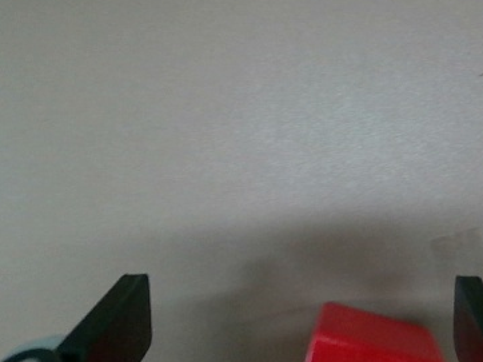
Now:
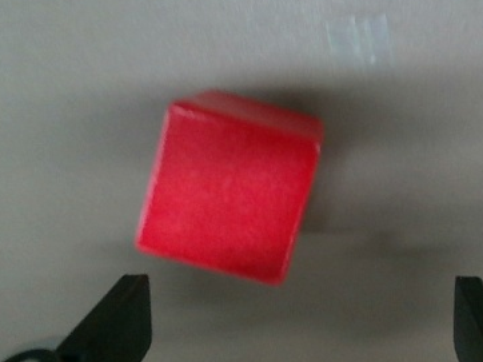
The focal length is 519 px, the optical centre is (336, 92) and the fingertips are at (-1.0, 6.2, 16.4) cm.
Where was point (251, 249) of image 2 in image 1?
out of view
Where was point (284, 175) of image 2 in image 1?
out of view
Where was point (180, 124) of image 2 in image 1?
[323, 353]
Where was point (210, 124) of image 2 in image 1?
[348, 352]
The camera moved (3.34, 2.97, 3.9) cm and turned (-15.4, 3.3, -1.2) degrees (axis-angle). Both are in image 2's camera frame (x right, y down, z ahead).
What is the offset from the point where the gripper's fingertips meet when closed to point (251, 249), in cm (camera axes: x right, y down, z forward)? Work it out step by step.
Match in image 1: out of view, so can't triangulate
Estimated depth ≈ 16.4 cm
Right of the camera = (x - centre x) * depth / focal length = (251 - 336) * 16.4 / 519 = -2.7 cm
Down from the camera = (y - centre y) * depth / focal length = (249 - 92) * 16.4 / 519 = 5.0 cm
From the fingertips = (right, down, depth) - fingertips = (-2.7, 5.0, 16.4) - (-1.0, 6.2, 16.4) = (-1.7, -1.2, 0.0) cm
Between the fingers? maybe
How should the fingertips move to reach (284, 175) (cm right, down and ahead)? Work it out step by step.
Match in image 1: out of view, so can't triangulate
Estimated depth ≈ 16.2 cm
Right of the camera = (x - centre x) * depth / focal length = (284 - 336) * 16.2 / 519 = -1.6 cm
Down from the camera = (y - centre y) * depth / focal length = (175 - 92) * 16.2 / 519 = 2.6 cm
From the fingertips = (right, down, depth) - fingertips = (-1.6, 2.6, 16.2) - (-1.0, 6.2, 16.4) = (-0.6, -3.6, -0.2) cm
Between the fingers? no
